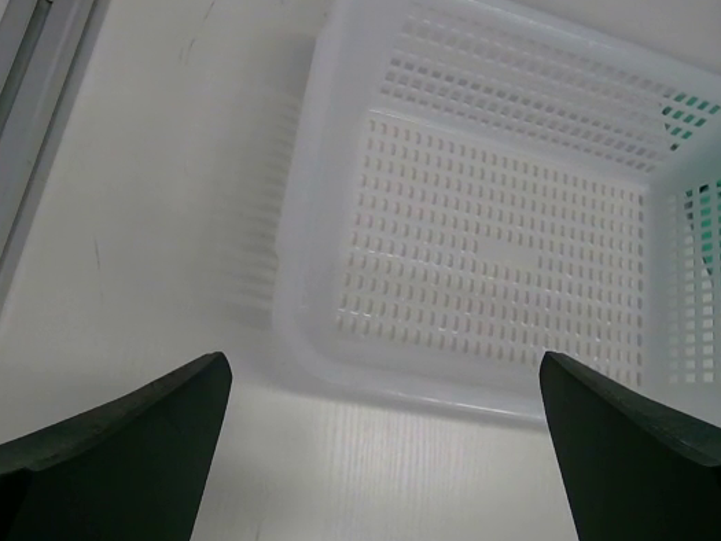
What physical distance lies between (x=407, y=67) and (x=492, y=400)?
247 mm

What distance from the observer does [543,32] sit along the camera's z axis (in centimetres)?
36.1

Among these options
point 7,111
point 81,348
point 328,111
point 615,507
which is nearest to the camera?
point 615,507

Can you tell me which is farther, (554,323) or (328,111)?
(554,323)

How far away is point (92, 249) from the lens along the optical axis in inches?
14.19

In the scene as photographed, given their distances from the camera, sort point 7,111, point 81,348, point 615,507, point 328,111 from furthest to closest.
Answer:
1. point 7,111
2. point 81,348
3. point 328,111
4. point 615,507

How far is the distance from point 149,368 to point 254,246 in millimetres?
106

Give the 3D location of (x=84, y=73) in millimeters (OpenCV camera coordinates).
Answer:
(-192, -137, 391)

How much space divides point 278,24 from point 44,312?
10.71 inches

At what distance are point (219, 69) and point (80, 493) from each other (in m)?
0.385

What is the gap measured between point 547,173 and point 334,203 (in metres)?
0.186

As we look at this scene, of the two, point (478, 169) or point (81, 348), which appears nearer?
point (81, 348)

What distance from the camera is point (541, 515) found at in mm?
373

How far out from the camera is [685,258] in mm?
422

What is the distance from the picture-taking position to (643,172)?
0.457 metres

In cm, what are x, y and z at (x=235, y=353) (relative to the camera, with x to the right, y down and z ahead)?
(-8.3, 5.5, 36.0)

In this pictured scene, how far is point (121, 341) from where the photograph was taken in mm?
349

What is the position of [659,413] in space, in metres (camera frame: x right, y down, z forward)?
(0.055, 0.026, 0.093)

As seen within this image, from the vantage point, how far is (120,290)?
0.357 metres

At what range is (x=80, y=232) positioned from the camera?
14.25 inches

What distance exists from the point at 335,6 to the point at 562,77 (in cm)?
17.1

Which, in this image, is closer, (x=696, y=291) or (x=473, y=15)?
(x=473, y=15)

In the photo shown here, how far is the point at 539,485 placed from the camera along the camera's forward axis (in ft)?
1.241
